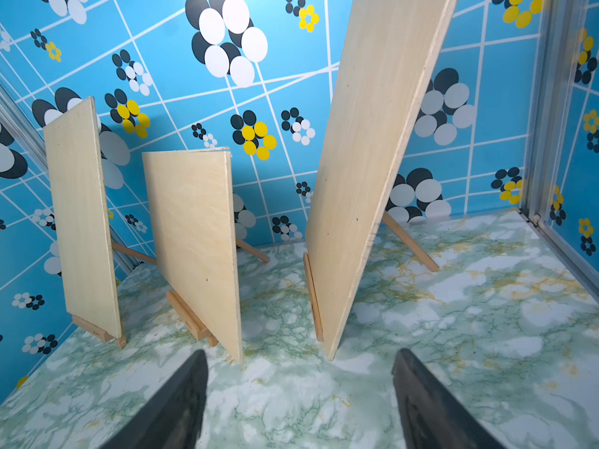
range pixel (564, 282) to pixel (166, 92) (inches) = 32
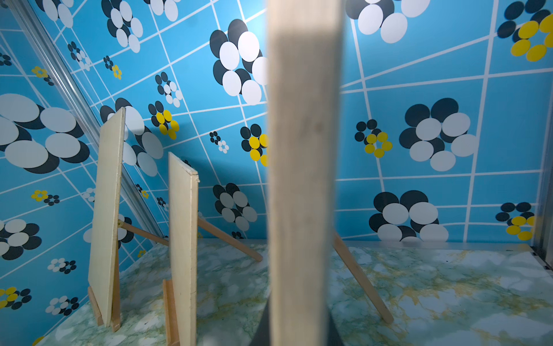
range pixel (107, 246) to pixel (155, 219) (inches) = 17
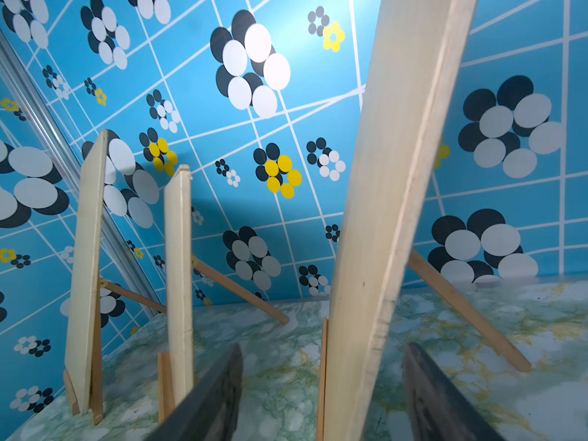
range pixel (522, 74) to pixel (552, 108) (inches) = 2
